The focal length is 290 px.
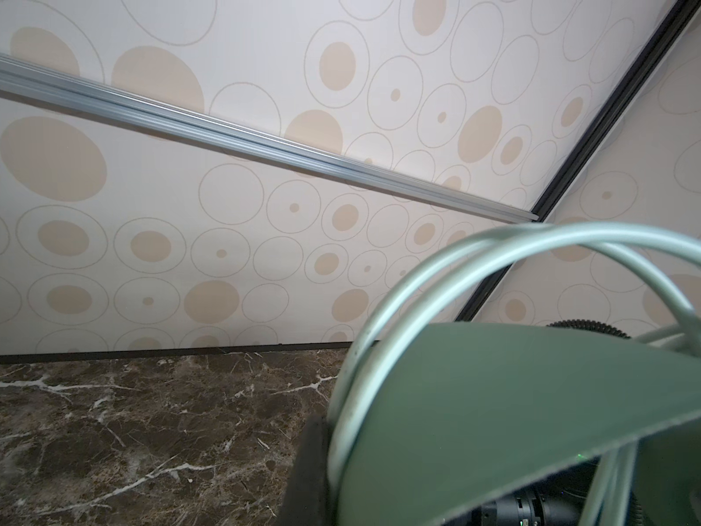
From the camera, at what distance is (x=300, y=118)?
46.0cm

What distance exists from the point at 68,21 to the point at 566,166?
3.154 feet

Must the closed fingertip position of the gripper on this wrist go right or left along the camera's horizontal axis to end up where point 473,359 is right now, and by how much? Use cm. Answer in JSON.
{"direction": "right", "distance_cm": 3.8}

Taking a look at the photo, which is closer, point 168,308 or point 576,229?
point 576,229

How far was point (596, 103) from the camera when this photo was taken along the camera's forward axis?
69.6 cm

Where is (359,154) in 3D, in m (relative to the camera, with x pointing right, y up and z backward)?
(0.015, 0.184, -0.534)

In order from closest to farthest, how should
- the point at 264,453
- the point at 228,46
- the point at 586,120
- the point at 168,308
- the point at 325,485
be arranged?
the point at 325,485 → the point at 228,46 → the point at 264,453 → the point at 168,308 → the point at 586,120

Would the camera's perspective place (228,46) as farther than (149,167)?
No

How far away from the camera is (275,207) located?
0.529m

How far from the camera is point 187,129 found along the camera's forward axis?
1.248ft

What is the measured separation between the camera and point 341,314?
0.767 metres

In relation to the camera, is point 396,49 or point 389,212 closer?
point 396,49

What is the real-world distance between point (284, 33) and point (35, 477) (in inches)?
25.04

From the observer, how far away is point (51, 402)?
426 millimetres

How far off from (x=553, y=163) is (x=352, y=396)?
2.873 ft

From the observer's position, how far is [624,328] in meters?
0.668

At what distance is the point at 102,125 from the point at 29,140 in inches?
3.28

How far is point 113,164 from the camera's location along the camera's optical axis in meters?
0.394

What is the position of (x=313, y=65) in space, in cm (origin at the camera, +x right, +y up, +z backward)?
(-5.6, 26.8, -42.7)

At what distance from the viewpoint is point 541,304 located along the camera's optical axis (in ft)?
2.648

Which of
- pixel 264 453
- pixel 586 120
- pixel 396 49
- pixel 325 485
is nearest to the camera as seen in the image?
pixel 325 485

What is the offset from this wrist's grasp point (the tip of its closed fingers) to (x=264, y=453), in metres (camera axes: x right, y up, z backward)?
(-0.142, -0.252, -0.399)

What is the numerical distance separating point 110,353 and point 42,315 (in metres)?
0.118

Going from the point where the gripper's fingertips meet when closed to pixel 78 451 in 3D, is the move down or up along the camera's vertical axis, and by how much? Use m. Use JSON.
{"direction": "down", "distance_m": 0.199}

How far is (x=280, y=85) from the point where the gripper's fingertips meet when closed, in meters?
0.452

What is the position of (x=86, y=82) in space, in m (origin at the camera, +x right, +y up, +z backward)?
(-0.309, 0.197, -0.326)

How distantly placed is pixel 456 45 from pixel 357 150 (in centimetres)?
22.0
